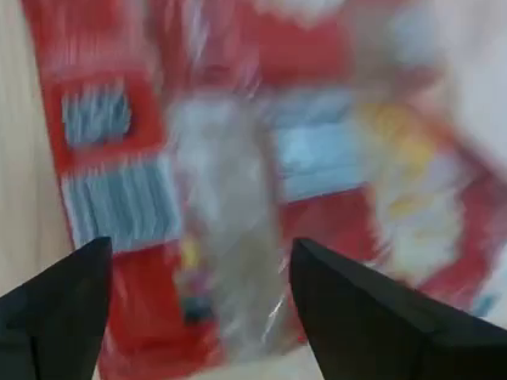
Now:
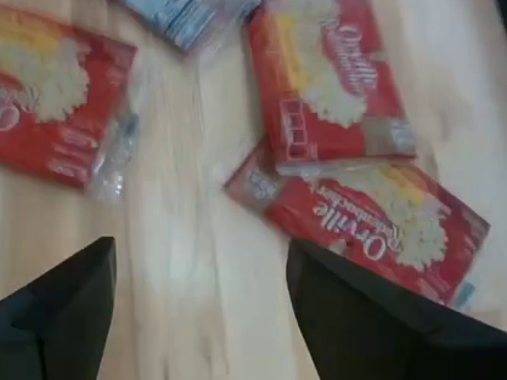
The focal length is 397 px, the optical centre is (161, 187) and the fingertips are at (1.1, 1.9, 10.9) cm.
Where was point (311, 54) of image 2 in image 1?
out of view
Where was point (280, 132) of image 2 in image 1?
[181, 42]
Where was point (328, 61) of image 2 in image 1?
out of view
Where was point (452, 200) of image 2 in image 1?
[475, 164]
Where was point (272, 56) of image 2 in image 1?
out of view
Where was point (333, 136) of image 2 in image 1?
[287, 44]
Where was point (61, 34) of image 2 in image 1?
out of view
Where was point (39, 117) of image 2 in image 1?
out of view
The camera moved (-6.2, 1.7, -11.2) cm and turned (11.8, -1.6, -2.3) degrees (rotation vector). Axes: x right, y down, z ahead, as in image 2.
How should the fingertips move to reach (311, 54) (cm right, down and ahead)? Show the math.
Same point in image 1: out of view, so can't triangulate
Depth ≈ 27.2 cm
Right of the camera ≈ 10.4 cm
Down from the camera ≈ -9.2 cm
From the fingertips = (right, down, depth) - fingertips = (10.4, -9.2, 27.2) - (1.1, 1.9, 10.9) = (9.3, -11.1, 16.3) cm
Is that point where the fingertips would close? no
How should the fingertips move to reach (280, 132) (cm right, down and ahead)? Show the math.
Same point in image 1: (181, 42)
Lens distortion: small
Corrected for the turn = (181, 42) rotated by (-11.8, 1.6, 2.3) degrees = (195, 130)
Parallax in x = 195 - 280 = -85 px
Pixels from centre = 195 - 161 = 34 px
Depth = (focal length × move right - pixels from centre × move ahead) / parallax = (397 × (-6.2) - 34 × (-11.2)) / (-85) = (-2461.4 - (-380.8)) / (-85) = -2080.6 / (-85) = 24.5 cm
Right of the camera = (x - centre x) × depth / focal length = (280 - 161) × 24.5 / 397 = 7.3 cm
Down from the camera = (y - centre y) × depth / focal length = (132 - 187) × 24.5 / 397 = -3.4 cm
From the fingertips = (right, down, depth) - fingertips = (7.3, -3.4, 24.5) - (1.1, 1.9, 10.9) = (6.2, -5.3, 13.6) cm
Is that point where the fingertips would close? no
